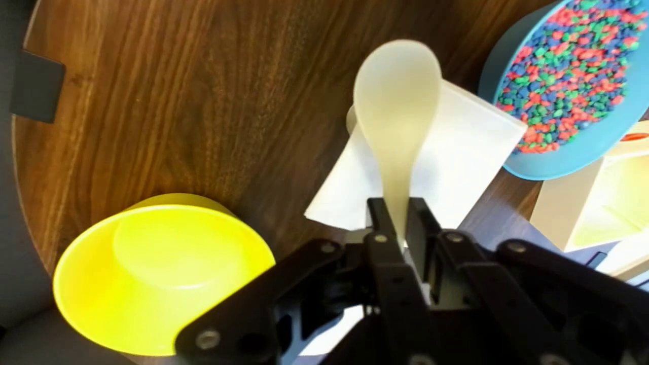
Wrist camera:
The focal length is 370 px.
The distance separating the spoon seen at <398, 90> and the towel seen at <462, 152> is roughly 4.7 inches.
The 3D distance between the surface at <261, 231> and the surface at <199, 55> comes to 7.4 inches.
Between the spoon seen at <398, 90> and the surface at <261, 231>, the object deeper in the scene is the surface at <261, 231>.
The distance separating the surface at <141, 270> and the surface at <633, 207> is roughly 23.3 inches.
The distance between the lens and the towel seen at <462, 152> is 10.4 inches.
From the viewpoint, the surface at <199, 55> is farther than the surface at <477, 250> by approximately 6.6 inches.
The extra depth of the surface at <633, 207> over the surface at <192, 286> is 3.0 inches.
Between the surface at <141, 270> and the surface at <426, 246>, the one that lies farther from the camera is the surface at <141, 270>.
